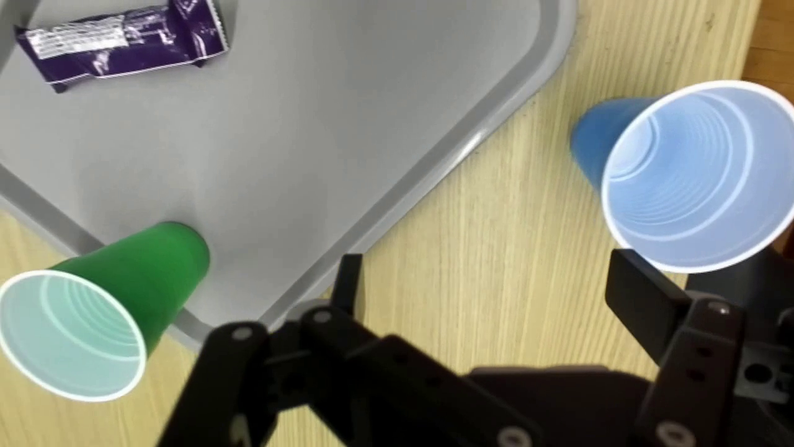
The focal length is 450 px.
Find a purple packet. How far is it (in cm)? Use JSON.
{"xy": [152, 38], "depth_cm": 30.2}
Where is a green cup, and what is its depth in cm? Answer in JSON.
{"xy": [89, 309], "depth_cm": 30.0}
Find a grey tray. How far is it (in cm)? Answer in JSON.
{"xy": [282, 148], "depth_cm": 34.3}
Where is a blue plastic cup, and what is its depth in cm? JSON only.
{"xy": [685, 154], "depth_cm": 29.3}
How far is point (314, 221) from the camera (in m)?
0.362
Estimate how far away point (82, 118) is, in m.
0.346
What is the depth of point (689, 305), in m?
0.124
